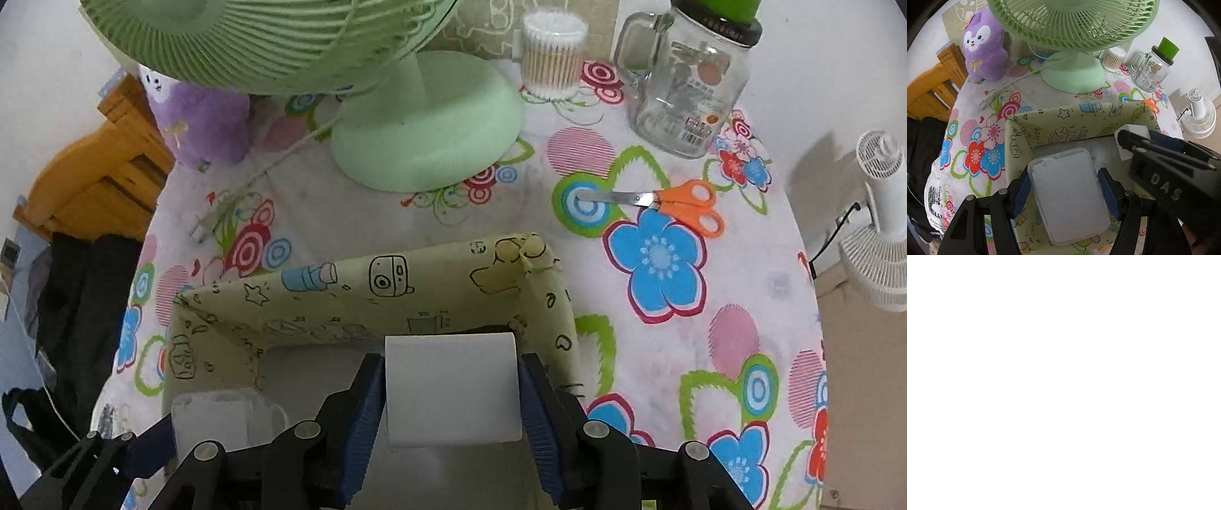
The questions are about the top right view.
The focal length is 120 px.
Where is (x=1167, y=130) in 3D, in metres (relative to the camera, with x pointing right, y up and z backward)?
(0.291, 0.018, -0.251)

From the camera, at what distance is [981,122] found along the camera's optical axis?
219 millimetres

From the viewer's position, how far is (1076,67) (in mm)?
261

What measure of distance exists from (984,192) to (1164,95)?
23.05 inches

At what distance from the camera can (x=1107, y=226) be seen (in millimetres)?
82

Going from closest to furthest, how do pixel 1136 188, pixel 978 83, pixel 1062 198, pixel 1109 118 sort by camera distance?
pixel 1062 198, pixel 1109 118, pixel 1136 188, pixel 978 83

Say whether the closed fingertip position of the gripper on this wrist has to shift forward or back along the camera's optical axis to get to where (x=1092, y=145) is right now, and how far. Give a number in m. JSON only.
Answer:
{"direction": "forward", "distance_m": 0.079}

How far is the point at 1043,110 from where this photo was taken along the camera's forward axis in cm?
12.5

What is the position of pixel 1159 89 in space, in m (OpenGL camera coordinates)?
(0.346, 0.176, -0.316)

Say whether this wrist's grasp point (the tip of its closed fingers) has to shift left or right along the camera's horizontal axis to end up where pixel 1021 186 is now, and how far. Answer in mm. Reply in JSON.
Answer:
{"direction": "left", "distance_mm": 33}

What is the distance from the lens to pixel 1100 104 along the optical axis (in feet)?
0.436

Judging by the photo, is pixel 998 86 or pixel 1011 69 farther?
pixel 1011 69

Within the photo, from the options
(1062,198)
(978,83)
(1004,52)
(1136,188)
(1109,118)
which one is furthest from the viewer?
(978,83)

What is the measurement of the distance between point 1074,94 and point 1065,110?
151 millimetres

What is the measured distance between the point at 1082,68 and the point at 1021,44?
205 mm

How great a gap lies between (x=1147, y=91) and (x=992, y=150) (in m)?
0.440

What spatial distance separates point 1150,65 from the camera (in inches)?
8.52

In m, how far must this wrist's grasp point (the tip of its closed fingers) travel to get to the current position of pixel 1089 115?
0.067

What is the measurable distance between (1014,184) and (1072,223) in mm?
58

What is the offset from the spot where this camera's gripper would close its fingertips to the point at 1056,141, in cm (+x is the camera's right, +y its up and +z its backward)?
(-1.3, 2.8, -5.3)

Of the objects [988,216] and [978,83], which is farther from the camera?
[978,83]

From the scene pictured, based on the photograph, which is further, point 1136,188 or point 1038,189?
point 1136,188

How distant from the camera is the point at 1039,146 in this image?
7.71 inches

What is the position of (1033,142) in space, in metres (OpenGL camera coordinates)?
(-0.047, -0.009, -0.176)

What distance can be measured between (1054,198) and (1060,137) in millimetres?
96

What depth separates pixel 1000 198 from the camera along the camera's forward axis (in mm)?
65

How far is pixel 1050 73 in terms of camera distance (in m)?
0.260
